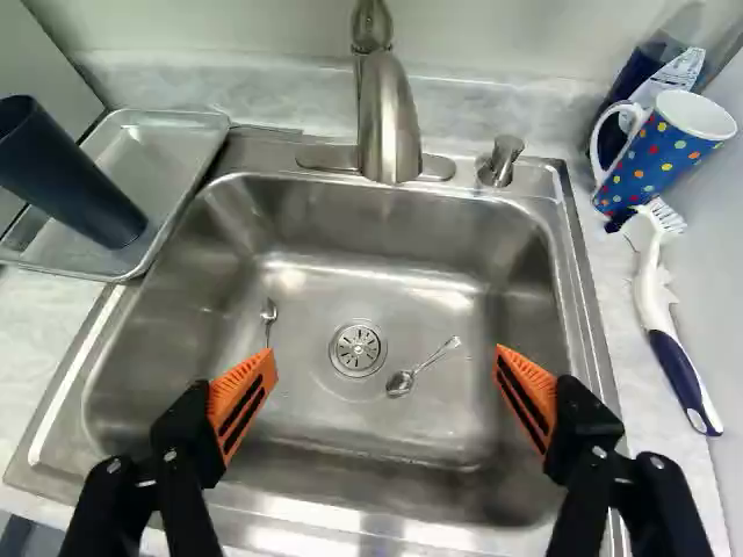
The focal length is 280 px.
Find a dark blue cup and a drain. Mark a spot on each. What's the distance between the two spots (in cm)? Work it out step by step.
Dark blue cup: pixel (70, 176), depth: about 26.1 cm
Drain: pixel (358, 348), depth: about 52.5 cm
Gap in the image plane: about 34.1 cm
Depth gap = 52.5 - 26.1 = 26.4 cm
Straight-line distance = sqrt(gap in the image plane^2 + depth gap^2) = sqrt(34.1^2 + 26.4^2) = 43.1 cm
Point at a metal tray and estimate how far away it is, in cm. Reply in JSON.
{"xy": [174, 208], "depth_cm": 38.8}
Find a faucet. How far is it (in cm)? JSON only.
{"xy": [389, 122], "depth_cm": 19.3}
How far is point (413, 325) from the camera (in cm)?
53.8
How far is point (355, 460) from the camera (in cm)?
42.3
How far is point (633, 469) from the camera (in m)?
0.101
